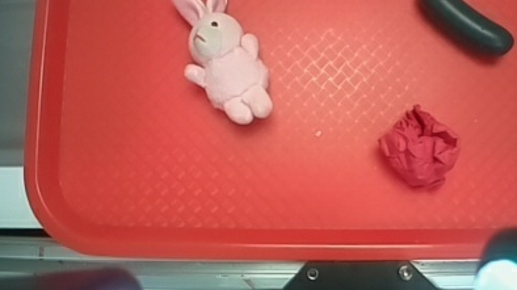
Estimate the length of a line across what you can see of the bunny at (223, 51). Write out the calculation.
True size ≈ 4.1 cm
Edges: (195, 61), (256, 40)
Apparent size = sqrt((256 - 195)^2 + (61 - 40)^2) = 65 px
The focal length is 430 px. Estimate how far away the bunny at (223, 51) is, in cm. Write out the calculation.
Distance = focal length * true size / apparent size = 430 * 4.1 / 65 = 27.1 cm
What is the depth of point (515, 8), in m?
0.311
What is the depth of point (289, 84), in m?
0.302
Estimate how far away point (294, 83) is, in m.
0.302
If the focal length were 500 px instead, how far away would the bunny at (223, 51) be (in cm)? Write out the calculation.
Distance = focal length * true size / apparent size = 500 * 4.1 / 65 = 31.5 cm
